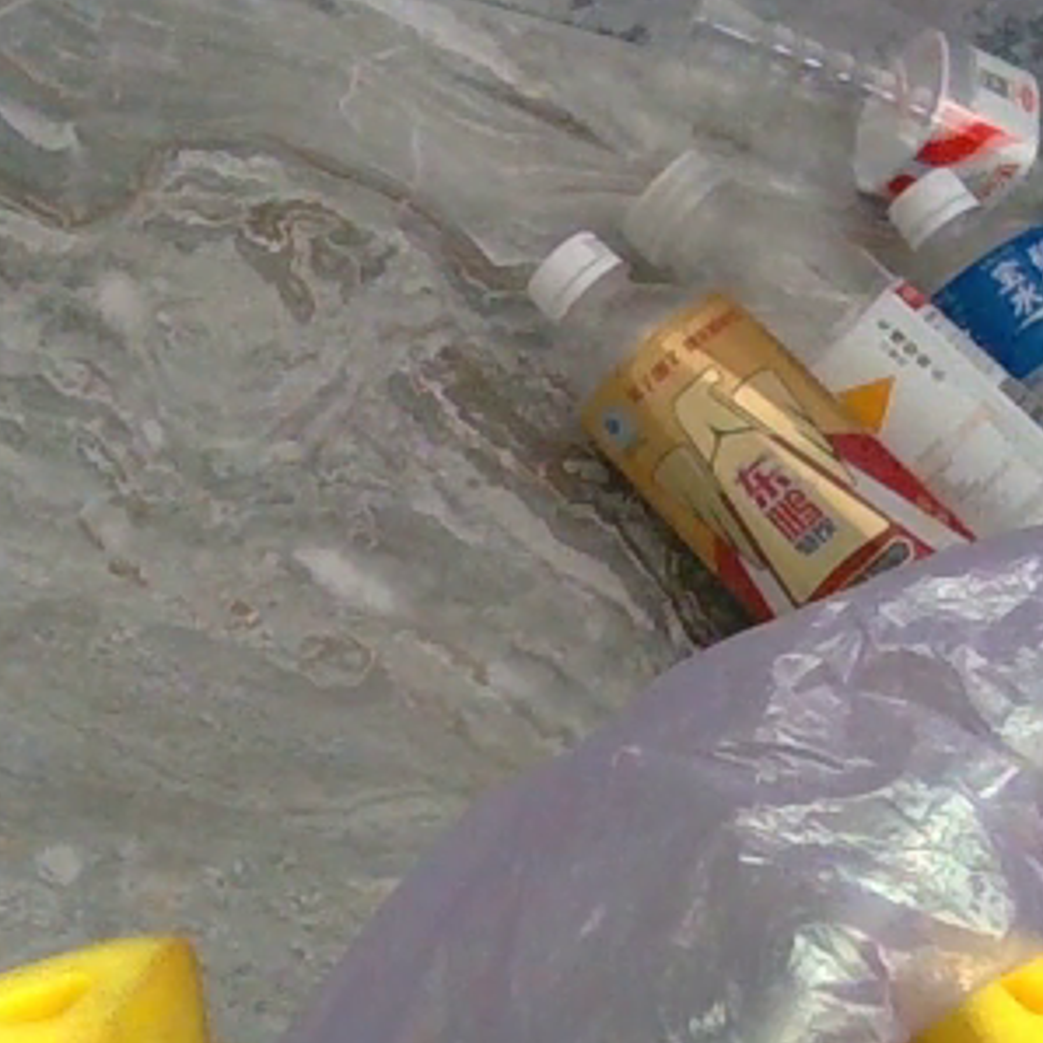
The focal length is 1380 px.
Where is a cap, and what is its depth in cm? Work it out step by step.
Location: (579, 260)
Opposite edges: (534, 303), (604, 245)
Apparent span = sqrt((604 - 534)^2 + (303 - 245)^2) = 91 px
True span: about 2.9 cm
Depth = focal length * true span / apparent span = 1380 * 2.9 / 91 = 44.0 cm
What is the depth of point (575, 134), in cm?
53.8
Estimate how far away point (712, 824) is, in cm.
8.9
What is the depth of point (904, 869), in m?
0.09
